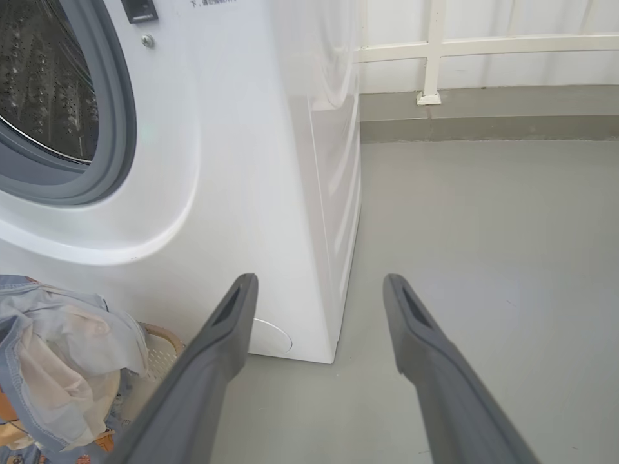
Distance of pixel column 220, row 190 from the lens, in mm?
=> Pixel column 220, row 190 sits 259 millimetres from the camera.
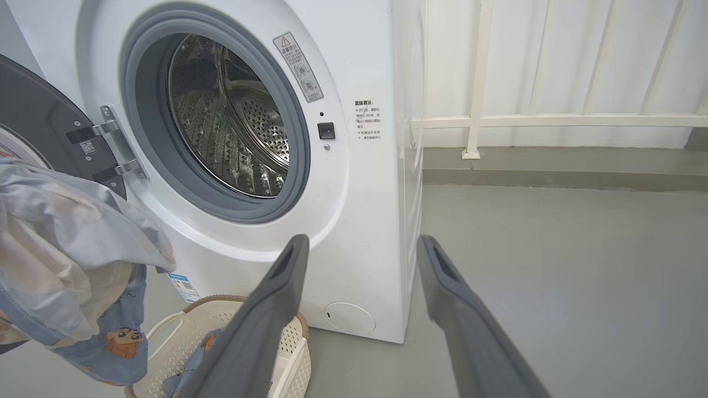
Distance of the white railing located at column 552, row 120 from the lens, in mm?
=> The white railing located at column 552, row 120 sits 939 millimetres from the camera.
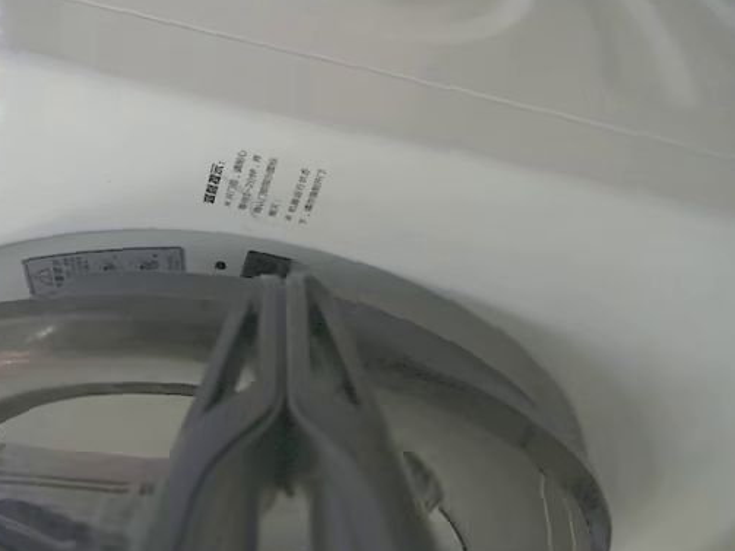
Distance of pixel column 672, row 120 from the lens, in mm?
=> Pixel column 672, row 120 sits 309 millimetres from the camera.
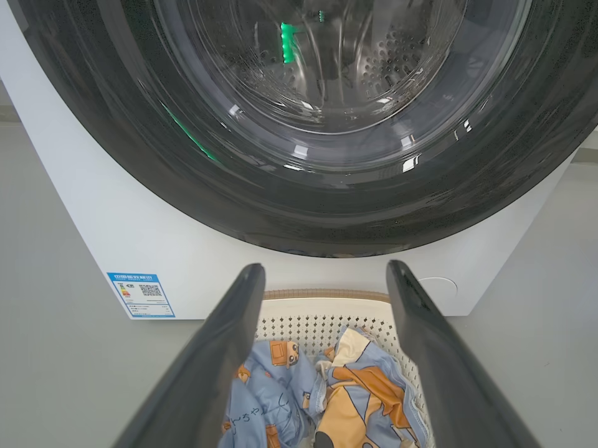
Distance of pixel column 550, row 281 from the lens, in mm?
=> Pixel column 550, row 281 sits 599 millimetres from the camera.
